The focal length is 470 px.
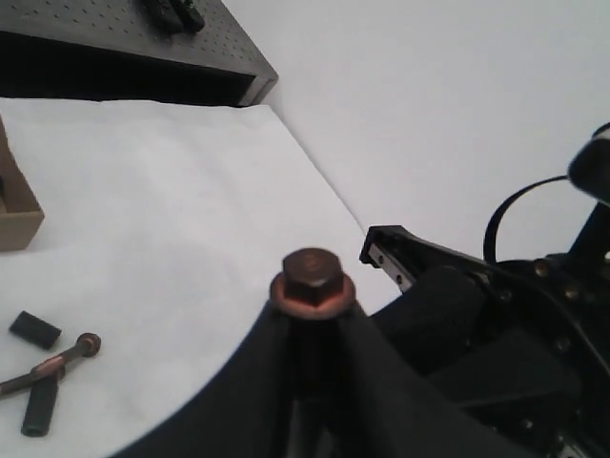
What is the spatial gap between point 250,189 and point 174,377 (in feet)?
1.116

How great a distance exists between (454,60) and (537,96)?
0.133 m

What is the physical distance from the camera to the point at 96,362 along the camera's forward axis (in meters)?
0.417

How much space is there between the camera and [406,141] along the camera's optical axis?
800 millimetres

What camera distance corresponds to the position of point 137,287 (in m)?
0.491

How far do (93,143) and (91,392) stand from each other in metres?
0.305

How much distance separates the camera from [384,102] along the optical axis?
0.810m

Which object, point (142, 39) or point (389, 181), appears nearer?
point (142, 39)

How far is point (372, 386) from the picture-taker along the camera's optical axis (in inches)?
3.04

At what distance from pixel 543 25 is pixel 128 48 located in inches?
22.39

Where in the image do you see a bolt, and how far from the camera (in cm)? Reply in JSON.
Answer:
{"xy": [313, 279], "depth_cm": 9.9}

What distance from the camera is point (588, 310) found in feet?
0.583

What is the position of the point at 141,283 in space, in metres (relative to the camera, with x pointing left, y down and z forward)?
(0.172, 0.079, 0.496)

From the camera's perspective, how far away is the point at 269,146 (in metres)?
0.857

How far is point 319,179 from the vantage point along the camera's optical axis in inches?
35.38

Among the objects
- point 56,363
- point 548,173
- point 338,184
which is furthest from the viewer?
point 338,184

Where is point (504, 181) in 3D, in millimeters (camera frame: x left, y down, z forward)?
(-303, -41, 721)

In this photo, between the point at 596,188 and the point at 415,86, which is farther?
the point at 415,86
